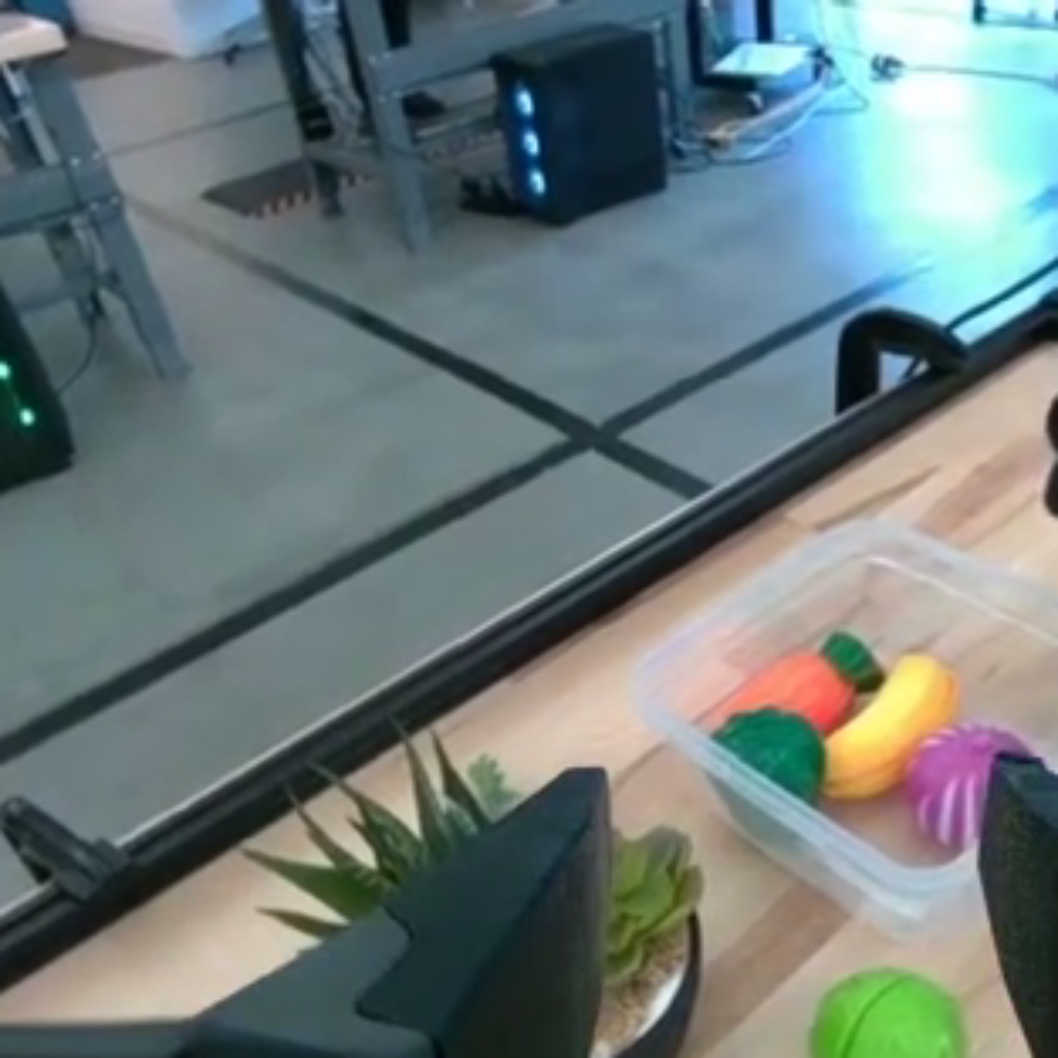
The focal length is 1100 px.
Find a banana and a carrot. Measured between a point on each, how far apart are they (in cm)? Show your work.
Banana: at (914, 708), depth ≈ 48.0 cm
Carrot: at (806, 687), depth ≈ 49.1 cm
Offset across the image ≈ 4.7 cm
Depth offset = 49.1 − 48.0 = 1.1 cm
Total distance = √(offset across the image² + depth offset²) = √(4.7² + 1.1²) = 4.8 cm
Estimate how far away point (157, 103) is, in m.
4.711
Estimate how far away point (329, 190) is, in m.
3.737
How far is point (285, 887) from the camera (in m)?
0.476
